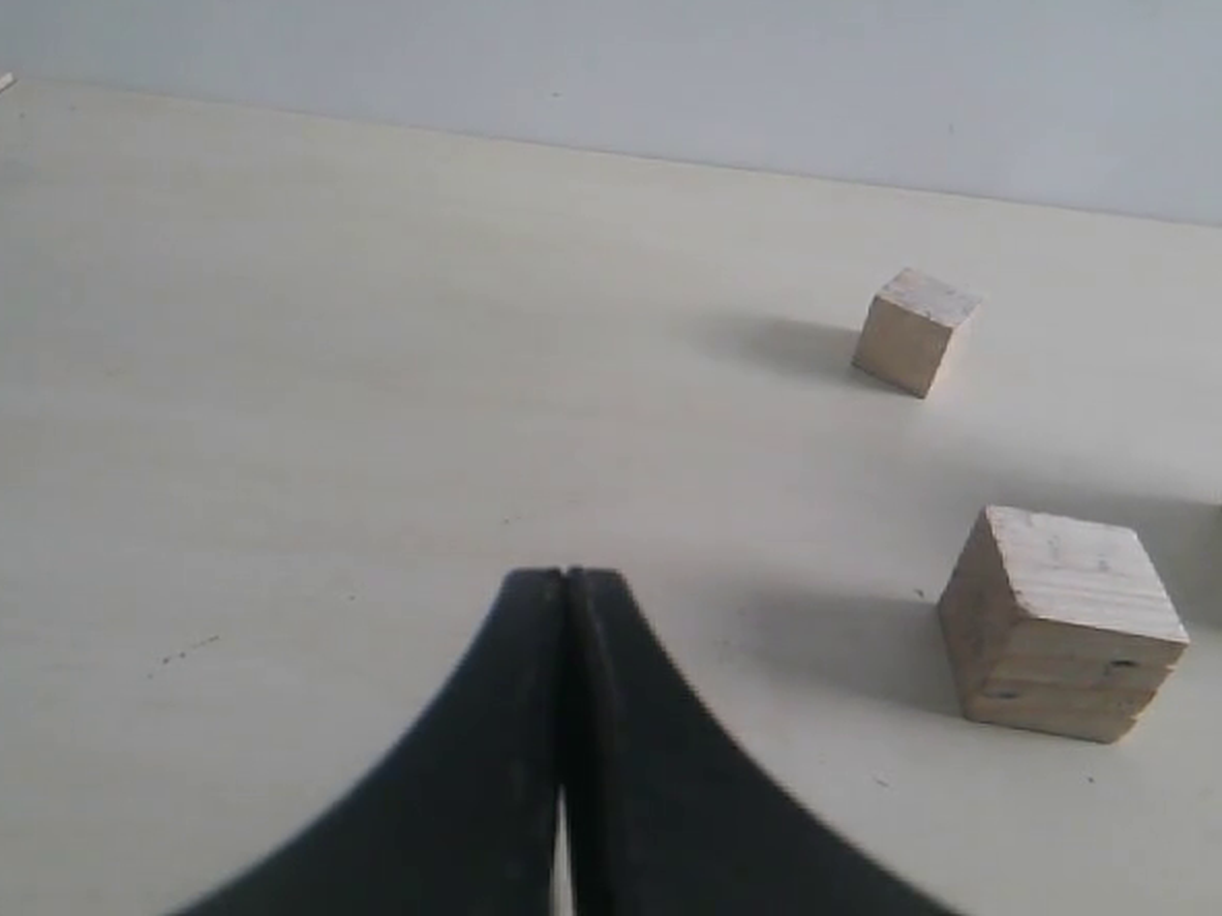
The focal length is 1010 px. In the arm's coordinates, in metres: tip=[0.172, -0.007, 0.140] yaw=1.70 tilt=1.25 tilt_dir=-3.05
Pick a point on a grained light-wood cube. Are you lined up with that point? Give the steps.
Grained light-wood cube: pixel (1065, 635)
Where the gripper would land if lowered straight down: below the image
Error right in the image ≈ 0.161 m
Error up in the image ≈ 0.115 m
Image right, in the arm's axes = (cos(yaw), sin(yaw)) = (cos(1.70), sin(1.70)) = (-0.129, 0.992)
Image up, in the arm's axes = (-sin(yaw), cos(yaw)) = (-0.992, -0.129)
Move = error right * image right + error up * image up = 0.161 * (-0.129, 0.992) + 0.115 * (-0.992, -0.129) = (-0.135, 0.145) m
Goal = tip + move = (0.172, -0.007) + (-0.135, 0.145) = (0.037, 0.138) m
Distance to move = sqrt((-0.135)^2 + 0.145^2) = 0.198 m
Lined up (within 0.02 m)? 0.198 >= 0.02, so no
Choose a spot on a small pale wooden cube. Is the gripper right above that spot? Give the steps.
Small pale wooden cube: pixel (919, 315)
Where the gripper would land if lowered straight down: below the image
Error right in the image ≈ 0.174 m
Error up in the image ≈ 0.301 m
Image right, in the arm's axes = (cos(yaw), sin(yaw)) = (cos(1.70), sin(1.70)) = (-0.129, 0.992)
Image up, in the arm's axes = (-sin(yaw), cos(yaw)) = (-0.992, -0.129)
Move = error right * image right + error up * image up = 0.174 * (-0.129, 0.992) + 0.301 * (-0.992, -0.129) = (-0.321, 0.134) m
Goal = tip + move = (0.172, -0.007) + (-0.321, 0.134) = (-0.149, 0.127) m
Distance to move = sqrt((-0.321)^2 + 0.134^2) = 0.348 m
Lined up (within 0.02 m)? 0.348 >= 0.02, so no
